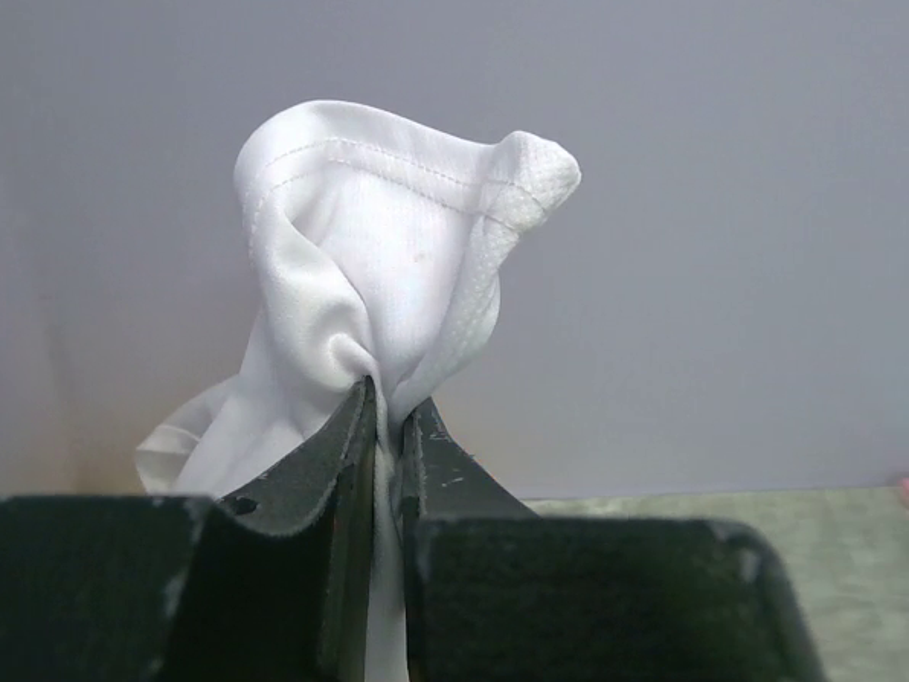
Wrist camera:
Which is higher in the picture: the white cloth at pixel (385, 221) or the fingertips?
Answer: The white cloth at pixel (385, 221) is higher in the picture.
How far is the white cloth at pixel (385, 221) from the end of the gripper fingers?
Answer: Straight-line range from the fingertips to the white cloth at pixel (385, 221): 0.044 meters.
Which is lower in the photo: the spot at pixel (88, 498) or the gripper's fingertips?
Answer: In the photo, the spot at pixel (88, 498) appears lower than the gripper's fingertips.
